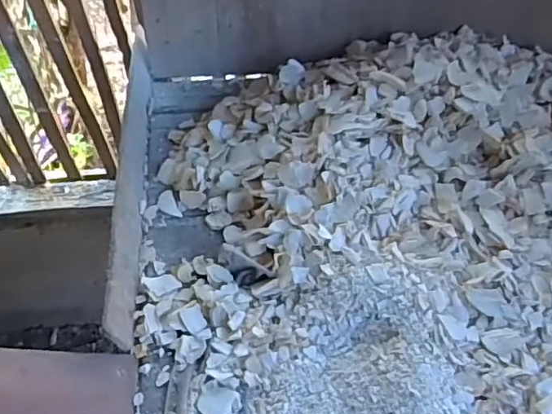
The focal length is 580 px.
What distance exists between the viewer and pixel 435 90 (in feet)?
2.56

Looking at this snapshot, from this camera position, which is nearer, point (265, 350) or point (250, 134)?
point (265, 350)

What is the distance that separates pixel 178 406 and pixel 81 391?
10.4 cm

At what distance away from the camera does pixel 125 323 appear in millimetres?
646

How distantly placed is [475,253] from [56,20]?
728 mm

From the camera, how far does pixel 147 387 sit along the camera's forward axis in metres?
0.61

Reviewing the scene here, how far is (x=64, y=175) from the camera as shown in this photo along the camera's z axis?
1.24m

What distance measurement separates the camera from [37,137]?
1159mm

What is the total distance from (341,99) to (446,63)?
148 mm

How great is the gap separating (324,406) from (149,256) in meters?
0.29

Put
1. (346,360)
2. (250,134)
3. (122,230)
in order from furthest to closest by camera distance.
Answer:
1. (250,134)
2. (122,230)
3. (346,360)

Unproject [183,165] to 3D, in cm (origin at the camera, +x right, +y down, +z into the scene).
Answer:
(-12.8, -5.4, 80.1)

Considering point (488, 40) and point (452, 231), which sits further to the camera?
point (488, 40)

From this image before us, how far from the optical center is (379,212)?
71.6 cm

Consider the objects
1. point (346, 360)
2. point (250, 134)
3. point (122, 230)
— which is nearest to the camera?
point (346, 360)

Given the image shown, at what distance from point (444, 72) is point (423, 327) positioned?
1.126ft

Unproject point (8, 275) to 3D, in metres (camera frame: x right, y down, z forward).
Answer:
(-0.627, 0.163, 1.339)

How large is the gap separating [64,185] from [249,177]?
2.107 ft

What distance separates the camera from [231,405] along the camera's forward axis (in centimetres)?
59.9

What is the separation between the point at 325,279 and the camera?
663 mm

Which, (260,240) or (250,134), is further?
(250,134)

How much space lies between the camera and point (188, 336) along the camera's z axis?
25.48 inches

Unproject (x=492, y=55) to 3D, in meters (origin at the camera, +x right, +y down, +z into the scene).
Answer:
(0.291, -0.202, 0.827)
